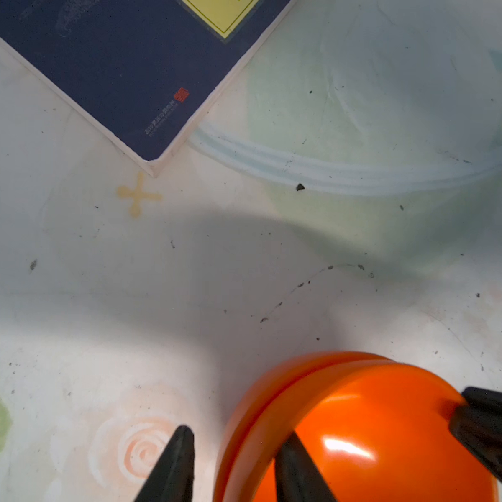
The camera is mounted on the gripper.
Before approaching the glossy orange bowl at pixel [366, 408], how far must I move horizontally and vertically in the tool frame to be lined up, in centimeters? 6.3 cm right, 3.0 cm down.
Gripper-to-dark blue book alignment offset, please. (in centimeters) 4.9 cm left, 11.0 cm up.
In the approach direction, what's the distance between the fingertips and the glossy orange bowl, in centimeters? 2.9 cm.
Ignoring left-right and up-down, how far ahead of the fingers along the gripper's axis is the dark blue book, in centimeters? 10.8 cm.
